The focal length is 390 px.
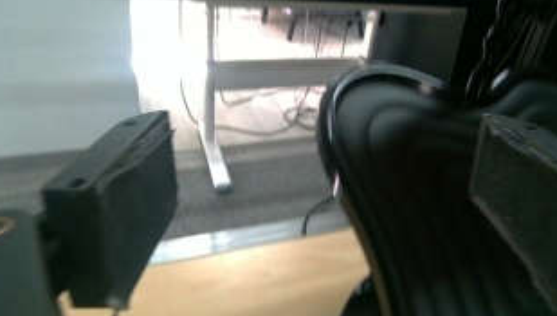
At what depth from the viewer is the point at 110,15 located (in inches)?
54.43

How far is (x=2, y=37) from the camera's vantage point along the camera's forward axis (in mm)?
1299

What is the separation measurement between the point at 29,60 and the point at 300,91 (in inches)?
57.58

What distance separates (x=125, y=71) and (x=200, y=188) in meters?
0.530

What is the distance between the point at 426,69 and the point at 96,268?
187.5cm

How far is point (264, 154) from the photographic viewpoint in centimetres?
183.6

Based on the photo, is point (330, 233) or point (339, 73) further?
point (339, 73)

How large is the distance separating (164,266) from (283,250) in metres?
0.129

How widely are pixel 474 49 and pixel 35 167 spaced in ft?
5.786

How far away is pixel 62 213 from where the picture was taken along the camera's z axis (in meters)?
0.073

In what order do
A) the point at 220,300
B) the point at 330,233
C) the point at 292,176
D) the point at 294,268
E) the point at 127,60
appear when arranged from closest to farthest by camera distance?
the point at 220,300, the point at 294,268, the point at 330,233, the point at 127,60, the point at 292,176

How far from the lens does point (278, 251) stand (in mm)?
448

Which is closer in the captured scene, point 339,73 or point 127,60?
point 127,60

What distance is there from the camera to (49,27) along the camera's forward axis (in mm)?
1336

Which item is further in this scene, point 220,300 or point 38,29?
point 38,29

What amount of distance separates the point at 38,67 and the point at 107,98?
9.49 inches

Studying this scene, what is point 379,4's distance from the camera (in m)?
1.049

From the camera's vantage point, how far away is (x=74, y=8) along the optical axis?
1.331 m

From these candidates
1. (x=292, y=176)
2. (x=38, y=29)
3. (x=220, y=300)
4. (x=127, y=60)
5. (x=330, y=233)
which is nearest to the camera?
(x=220, y=300)

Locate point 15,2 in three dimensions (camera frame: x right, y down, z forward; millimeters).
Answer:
(-835, -494, 1264)

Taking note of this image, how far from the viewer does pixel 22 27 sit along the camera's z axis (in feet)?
4.290

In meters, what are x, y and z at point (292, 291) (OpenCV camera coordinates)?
(0.015, 0.135, 0.402)

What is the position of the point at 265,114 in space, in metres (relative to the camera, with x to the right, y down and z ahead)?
(-0.067, -0.241, 2.173)
